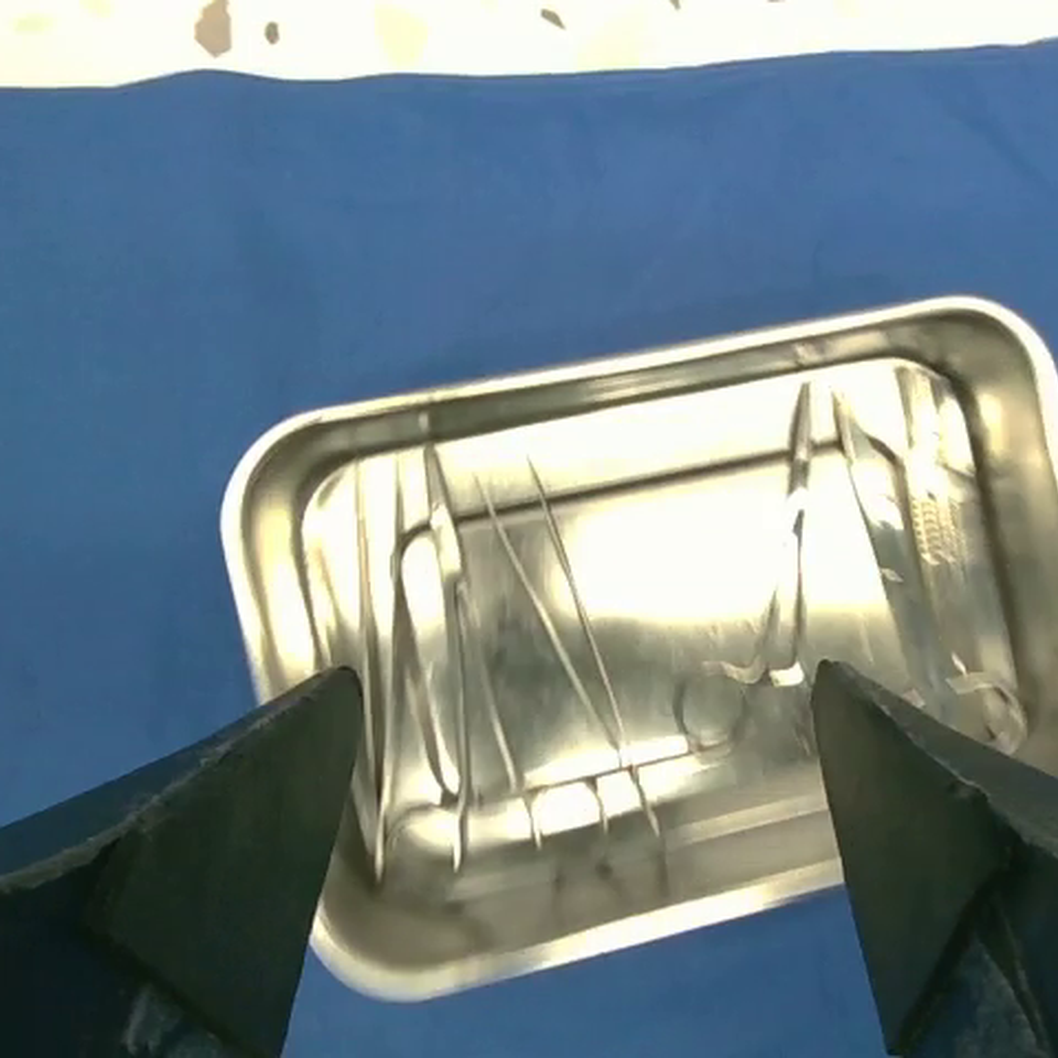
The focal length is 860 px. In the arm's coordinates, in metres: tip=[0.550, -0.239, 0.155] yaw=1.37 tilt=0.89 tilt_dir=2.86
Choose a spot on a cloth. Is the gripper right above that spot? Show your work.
Cloth: at (164, 265)
Going straight down, the gripper lands at: (566, 631)
Offset right in the image ~ -0.127 m
Offset up in the image ~ 0.115 m
Image right, in the arm's axes = (cos(yaw), sin(yaw)) = (cos(1.37), sin(1.37)) = (0.199, 0.980)
Image up, in the arm's axes = (-sin(yaw), cos(yaw)) = (-0.980, 0.199)
Move = offset right * image right + offset up * image up = -0.127 * (0.199, 0.980) + 0.115 * (-0.980, 0.199) = (-0.138, -0.102) m
Target = tip + move = (0.550, -0.239) + (-0.138, -0.102) = (0.412, -0.341) m
Distance to move = sqrt((-0.138)**2 + (-0.102)**2) = 0.172 m
Lined up (within 0.02 m)? 0.172 >= 0.02, so no
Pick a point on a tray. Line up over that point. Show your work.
Tray: at (585, 574)
Going straight down, the gripper lands at: (566, 631)
Offset right in the image ~ 0.005 m
Offset up in the image ~ 0.018 m
Image right, in the arm's axes = (cos(yaw), sin(yaw)) = (cos(1.37), sin(1.37)) = (0.199, 0.980)
Image up, in the arm's axes = (-sin(yaw), cos(yaw)) = (-0.980, 0.199)
Move = offset right * image right + offset up * image up = 0.005 * (0.199, 0.980) + 0.018 * (-0.980, 0.199) = (-0.017, 0.008) m
Target = tip + move = (0.550, -0.239) + (-0.017, 0.008) = (0.533, -0.231) m
Distance to move = sqrt((-0.017)**2 + 0.008**2) = 0.019 m
Lined up before the move (within 0.02 m)? 0.019 < 0.02, so yes
